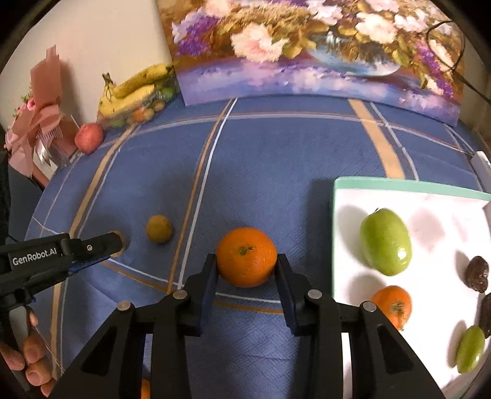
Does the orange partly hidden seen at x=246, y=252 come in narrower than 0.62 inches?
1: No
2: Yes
1
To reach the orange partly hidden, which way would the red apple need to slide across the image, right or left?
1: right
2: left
1
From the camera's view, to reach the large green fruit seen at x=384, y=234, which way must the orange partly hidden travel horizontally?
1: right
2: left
1
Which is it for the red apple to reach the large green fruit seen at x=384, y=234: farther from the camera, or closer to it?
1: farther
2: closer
2
